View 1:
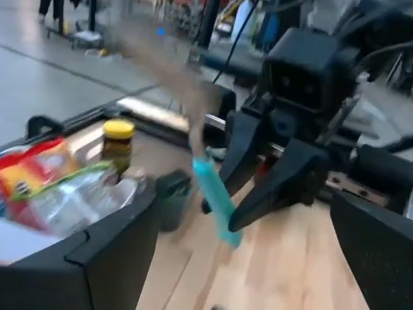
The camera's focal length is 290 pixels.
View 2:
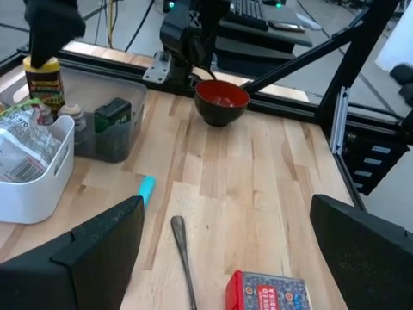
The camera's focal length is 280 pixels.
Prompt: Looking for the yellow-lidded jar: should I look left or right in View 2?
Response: Left.

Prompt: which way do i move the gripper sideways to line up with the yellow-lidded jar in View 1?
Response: Left.

